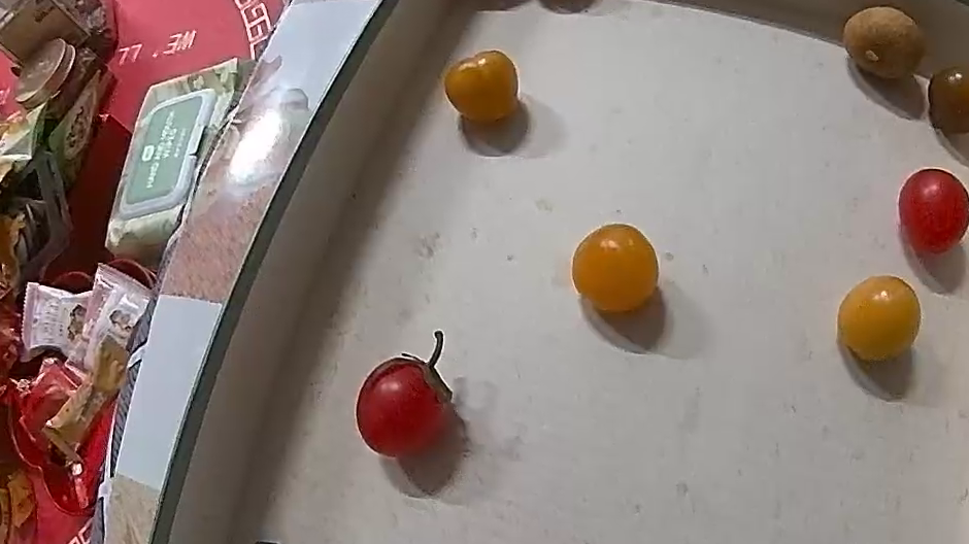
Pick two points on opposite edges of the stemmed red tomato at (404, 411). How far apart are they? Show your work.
Real span ≈ 2.4 cm
Opposite edges: (396, 356), (412, 458)
Span in the image = √((412 − 396)² + (458 − 356)²) = 103 px
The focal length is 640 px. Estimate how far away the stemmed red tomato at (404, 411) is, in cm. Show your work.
Depth = focal length × real span ÷ span in the image = 640 × 2.4 ÷ 103 = 14.9 cm
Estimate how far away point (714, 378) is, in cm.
15.8
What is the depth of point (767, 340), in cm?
15.9
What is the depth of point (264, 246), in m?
0.145
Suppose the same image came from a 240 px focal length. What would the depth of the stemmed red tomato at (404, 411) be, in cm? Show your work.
Depth = focal length × real span ÷ span in the image = 240 × 2.4 ÷ 103 = 5.6 cm
